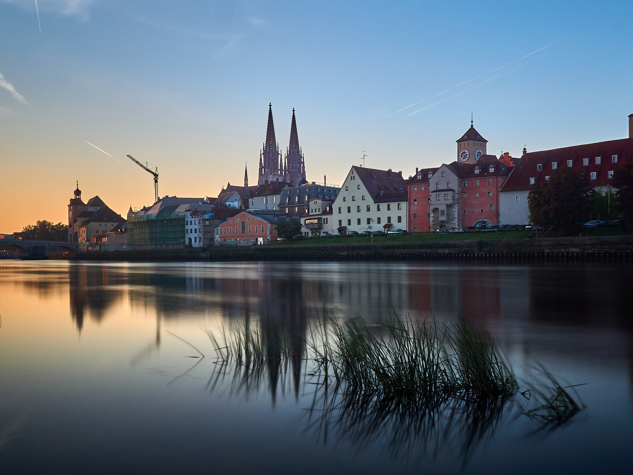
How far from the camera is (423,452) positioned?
5.49 meters

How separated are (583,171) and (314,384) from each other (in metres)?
67.2

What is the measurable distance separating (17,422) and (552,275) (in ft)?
98.6

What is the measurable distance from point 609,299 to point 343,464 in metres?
16.8

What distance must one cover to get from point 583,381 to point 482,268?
35.7m

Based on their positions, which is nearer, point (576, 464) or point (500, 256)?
point (576, 464)

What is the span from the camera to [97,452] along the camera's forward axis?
19.0ft

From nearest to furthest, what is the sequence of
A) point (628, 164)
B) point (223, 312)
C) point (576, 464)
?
point (576, 464)
point (223, 312)
point (628, 164)

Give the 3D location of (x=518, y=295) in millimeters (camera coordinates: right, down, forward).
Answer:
(7741, 2212, 21321)

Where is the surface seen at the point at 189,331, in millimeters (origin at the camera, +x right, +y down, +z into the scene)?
(-3049, 2266, 13844)

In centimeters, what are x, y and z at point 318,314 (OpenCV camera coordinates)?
(5, 218, 1609)

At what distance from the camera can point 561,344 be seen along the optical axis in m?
10.9

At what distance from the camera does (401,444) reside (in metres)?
5.68

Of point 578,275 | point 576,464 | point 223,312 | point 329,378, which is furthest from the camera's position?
point 578,275

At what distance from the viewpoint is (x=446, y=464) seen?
527 centimetres

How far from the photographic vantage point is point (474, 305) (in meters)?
18.0

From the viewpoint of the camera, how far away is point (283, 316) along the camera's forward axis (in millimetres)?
15946

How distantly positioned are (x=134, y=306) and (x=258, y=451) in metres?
15.7

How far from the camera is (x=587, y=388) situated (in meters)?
7.47

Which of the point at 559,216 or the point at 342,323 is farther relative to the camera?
the point at 559,216

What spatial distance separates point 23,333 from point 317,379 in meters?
9.75

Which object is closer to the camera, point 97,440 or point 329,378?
point 97,440

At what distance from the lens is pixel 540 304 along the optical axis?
18136mm
